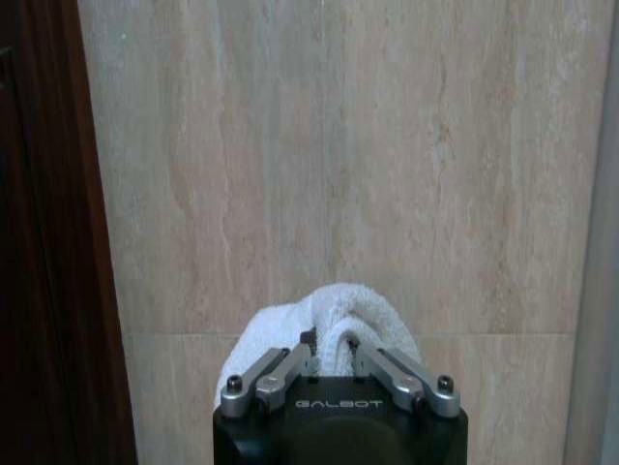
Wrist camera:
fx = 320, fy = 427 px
Between the spot at x=360, y=399 and the spot at x=165, y=166, the object deeper in the scene is the spot at x=165, y=166.
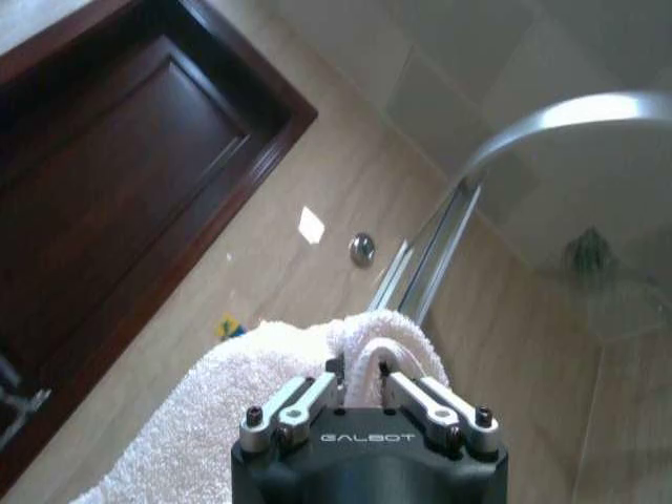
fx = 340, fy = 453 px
Between the spot at x=189, y=32 and the spot at x=630, y=432, the object deeper in the scene is the spot at x=189, y=32.
